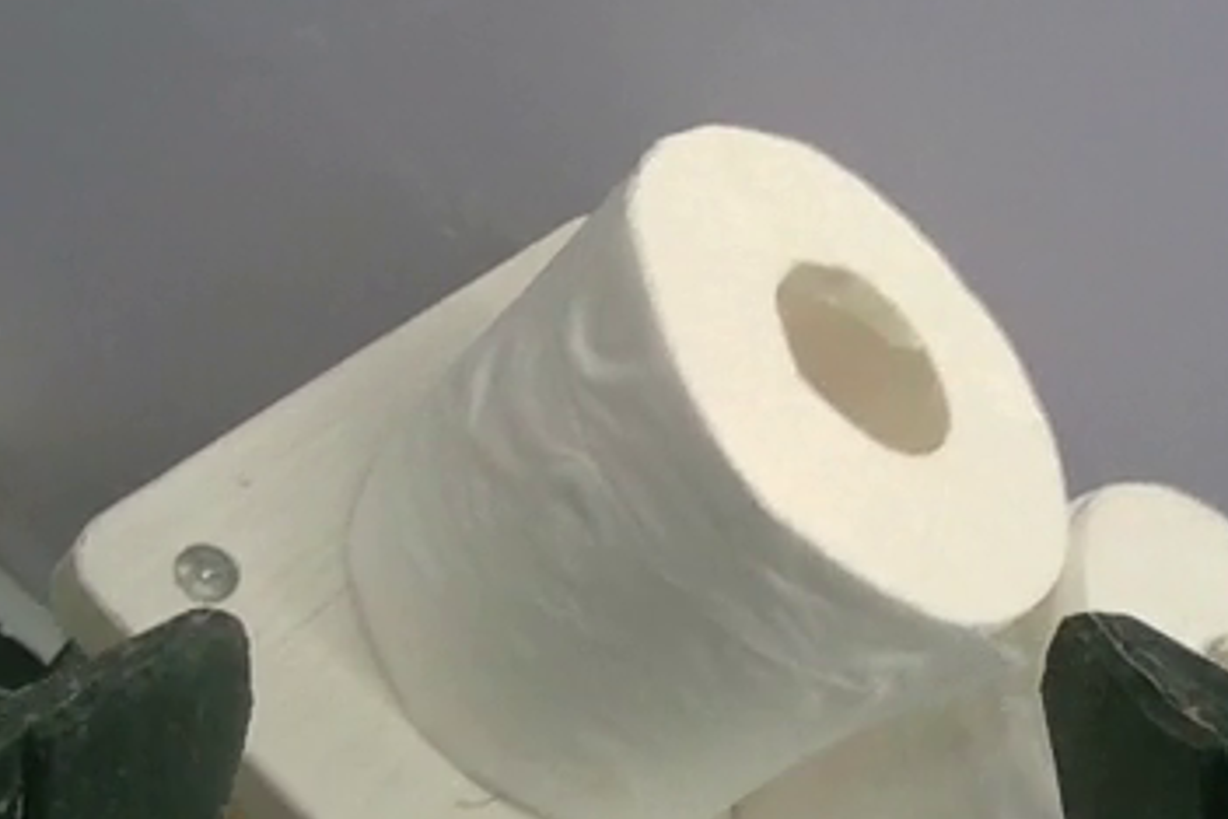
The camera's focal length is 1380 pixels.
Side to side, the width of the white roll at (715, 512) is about 0.140 m.
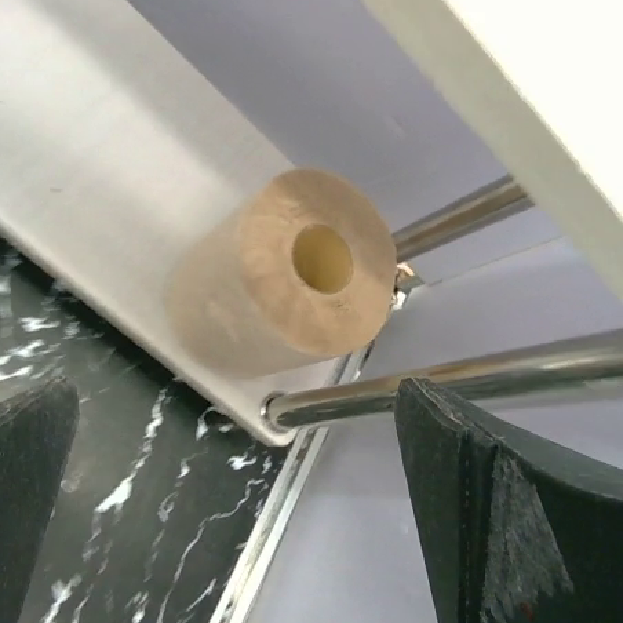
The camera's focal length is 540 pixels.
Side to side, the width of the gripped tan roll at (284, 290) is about 0.097 m.
